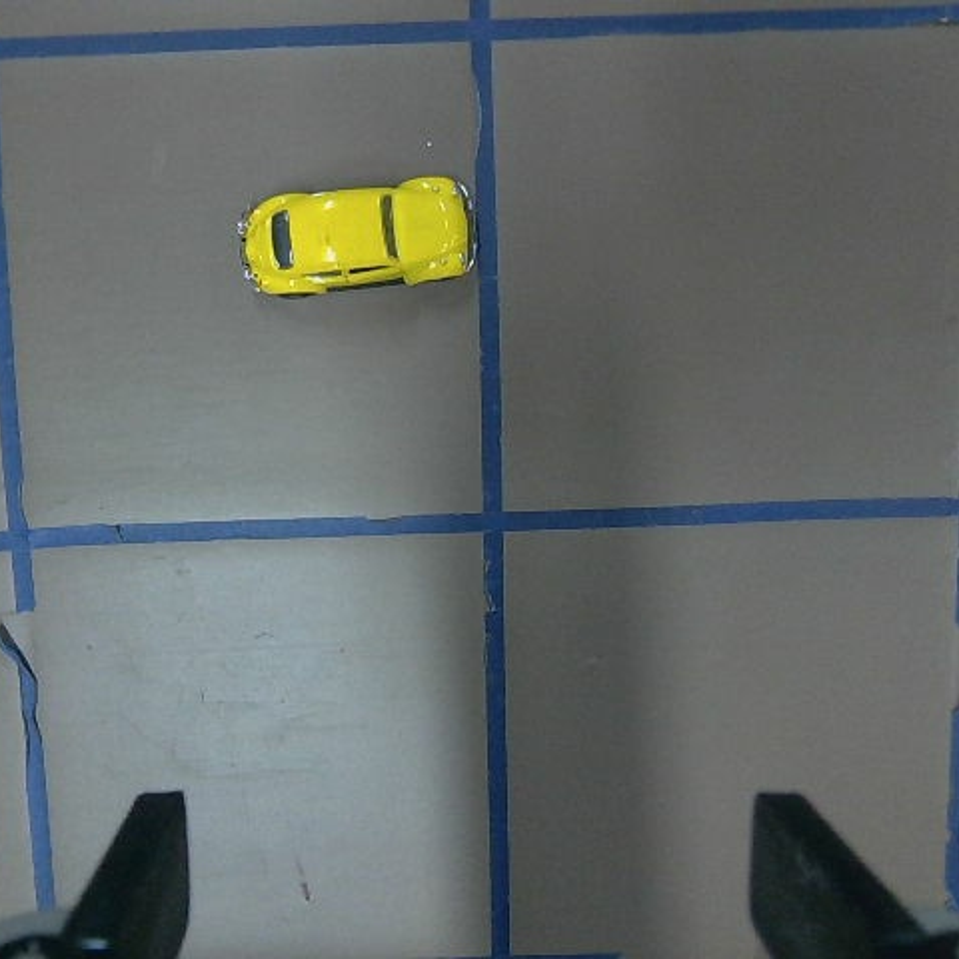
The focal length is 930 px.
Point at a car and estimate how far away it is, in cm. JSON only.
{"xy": [308, 244], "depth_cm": 42.1}
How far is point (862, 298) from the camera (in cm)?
45.8
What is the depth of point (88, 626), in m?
0.475
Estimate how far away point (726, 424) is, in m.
0.464
